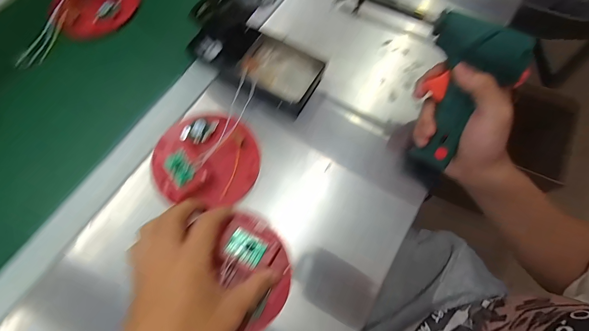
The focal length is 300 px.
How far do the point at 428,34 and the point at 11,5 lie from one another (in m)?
0.600

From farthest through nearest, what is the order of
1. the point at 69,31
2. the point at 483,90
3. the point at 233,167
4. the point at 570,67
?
the point at 570,67 > the point at 69,31 > the point at 233,167 > the point at 483,90

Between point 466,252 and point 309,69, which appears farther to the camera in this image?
point 466,252

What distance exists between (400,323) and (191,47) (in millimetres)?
462

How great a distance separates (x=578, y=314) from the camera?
0.835ft

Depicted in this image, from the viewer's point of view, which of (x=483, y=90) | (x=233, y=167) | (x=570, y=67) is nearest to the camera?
(x=483, y=90)

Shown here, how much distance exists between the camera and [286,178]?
58.5cm

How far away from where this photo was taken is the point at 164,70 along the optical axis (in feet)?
1.760

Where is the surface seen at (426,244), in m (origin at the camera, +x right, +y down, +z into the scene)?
(0.190, 0.114, 0.427)

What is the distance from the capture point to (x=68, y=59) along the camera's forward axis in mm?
494

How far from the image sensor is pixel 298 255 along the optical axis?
625 millimetres

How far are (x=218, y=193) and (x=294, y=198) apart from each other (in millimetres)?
283

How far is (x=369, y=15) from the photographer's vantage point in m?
0.311

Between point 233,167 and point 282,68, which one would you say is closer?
point 233,167

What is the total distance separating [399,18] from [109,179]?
521 mm

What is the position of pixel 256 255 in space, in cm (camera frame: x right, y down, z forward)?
(-3.7, 8.7, 28.7)

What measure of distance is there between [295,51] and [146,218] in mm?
272

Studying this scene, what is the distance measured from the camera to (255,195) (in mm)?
591

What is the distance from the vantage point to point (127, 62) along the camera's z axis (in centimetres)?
51.8

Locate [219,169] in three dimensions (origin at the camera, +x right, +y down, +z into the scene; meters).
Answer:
(-0.083, 0.005, 0.330)

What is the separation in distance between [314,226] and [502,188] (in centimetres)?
36.2

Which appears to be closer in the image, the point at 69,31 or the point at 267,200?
the point at 69,31

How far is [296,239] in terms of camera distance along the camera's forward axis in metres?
0.622
